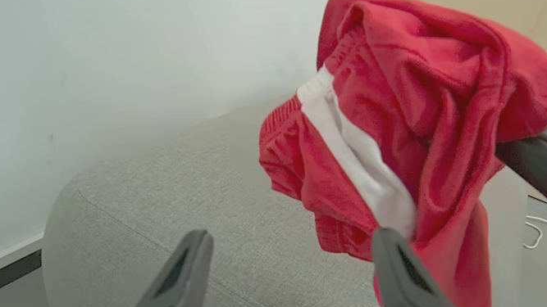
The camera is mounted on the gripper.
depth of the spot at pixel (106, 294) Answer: 17.1 in
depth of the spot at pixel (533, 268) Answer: 43.3 in
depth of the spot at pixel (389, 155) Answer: 6.8 in
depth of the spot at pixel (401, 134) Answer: 6.7 in
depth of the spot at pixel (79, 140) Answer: 29.7 in
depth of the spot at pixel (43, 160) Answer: 27.6 in
